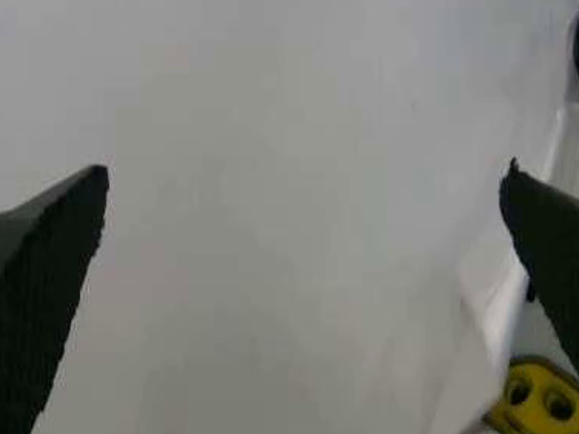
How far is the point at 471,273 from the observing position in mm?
433

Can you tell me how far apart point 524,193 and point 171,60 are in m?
0.337

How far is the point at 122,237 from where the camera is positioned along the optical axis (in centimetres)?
42.0

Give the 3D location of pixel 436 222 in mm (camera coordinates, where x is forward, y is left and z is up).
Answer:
(453, -130, -3)

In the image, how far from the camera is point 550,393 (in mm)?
464

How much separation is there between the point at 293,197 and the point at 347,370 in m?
0.128

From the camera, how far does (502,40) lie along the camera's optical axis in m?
0.439

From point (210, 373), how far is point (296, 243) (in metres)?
0.115

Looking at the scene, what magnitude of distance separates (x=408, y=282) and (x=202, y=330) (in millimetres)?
186

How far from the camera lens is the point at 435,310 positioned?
463 millimetres

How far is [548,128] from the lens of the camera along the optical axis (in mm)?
444

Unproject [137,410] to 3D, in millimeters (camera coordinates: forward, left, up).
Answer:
(441, 134, -128)

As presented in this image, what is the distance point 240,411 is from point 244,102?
0.207 m

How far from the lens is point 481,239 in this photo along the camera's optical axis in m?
0.448

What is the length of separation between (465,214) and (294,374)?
186 mm

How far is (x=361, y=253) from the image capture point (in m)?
0.448

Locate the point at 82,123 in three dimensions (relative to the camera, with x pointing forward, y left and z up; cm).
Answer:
(40.4, 17.2, 5.8)

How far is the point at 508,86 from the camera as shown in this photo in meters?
0.445
